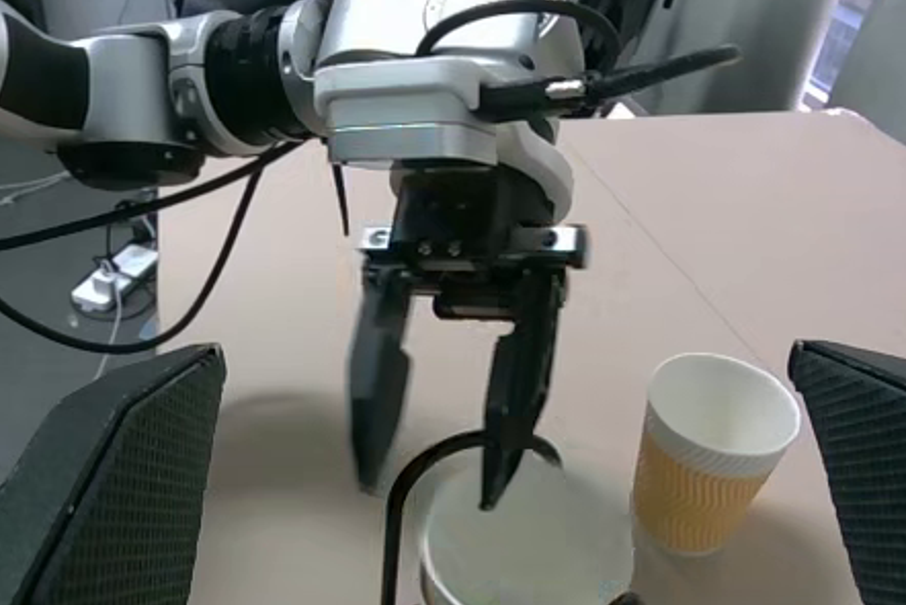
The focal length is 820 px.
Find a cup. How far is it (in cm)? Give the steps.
Position in the image: (724, 419)
Edges: (645, 529), (751, 366)
Size in the image = sqrt((751 - 645)^2 + (529 - 366)^2) = 194 px
Actual size ≈ 10.0 cm
Distance from the camera = focal length * actual size / size in the image = 820 * 10.0 / 194 = 42.3 cm
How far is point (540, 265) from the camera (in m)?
0.28
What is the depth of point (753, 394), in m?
0.40
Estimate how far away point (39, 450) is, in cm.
7.2
